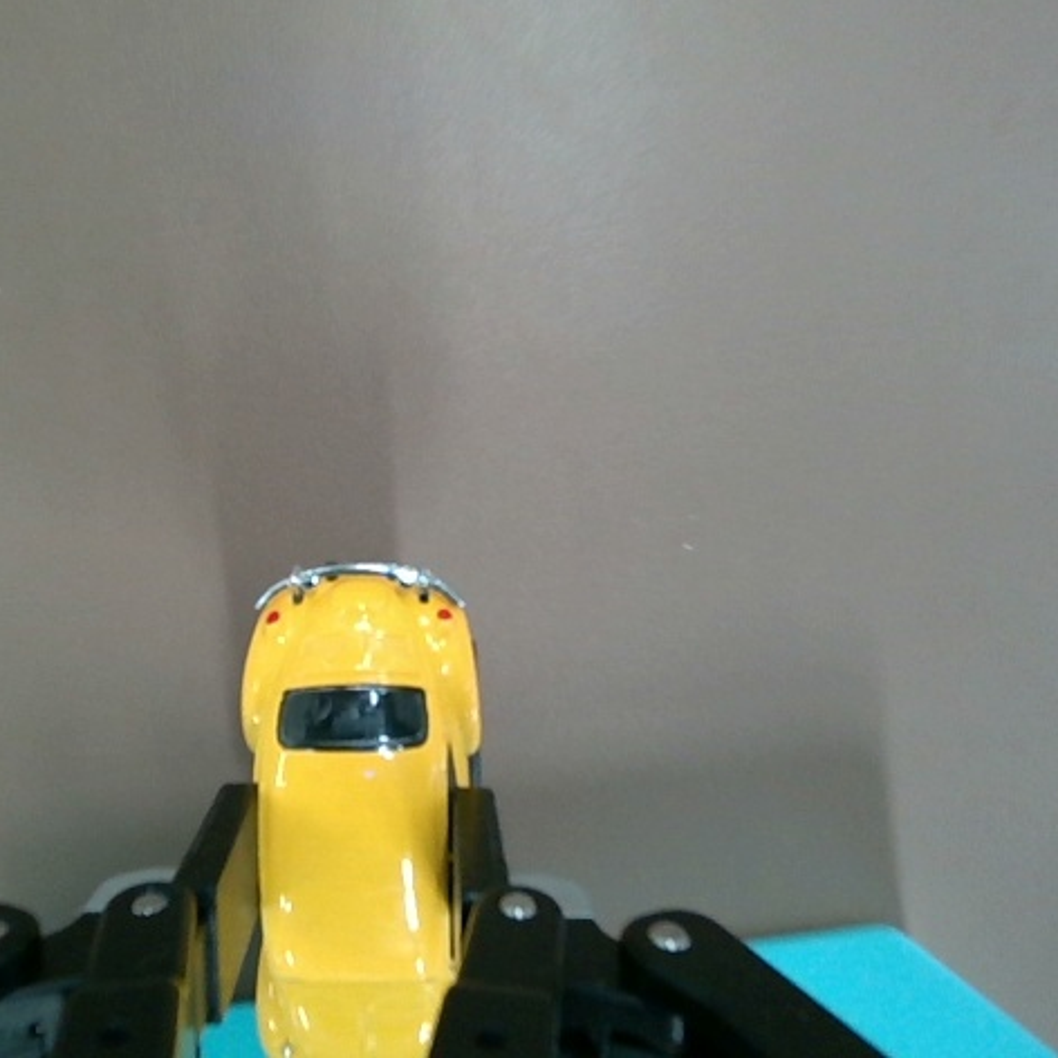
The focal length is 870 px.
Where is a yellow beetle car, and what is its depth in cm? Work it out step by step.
Position in the image: (359, 675)
Opposite edges: (258, 810), (447, 810)
Span in the image = 447 - 258 = 189 px
Physical span: about 3.3 cm
Distance from the camera = focal length * physical span / span in the image = 870 * 3.3 / 189 = 15.2 cm
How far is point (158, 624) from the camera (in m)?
0.241
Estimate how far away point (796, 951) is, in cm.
24.9
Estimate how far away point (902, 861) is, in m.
0.253
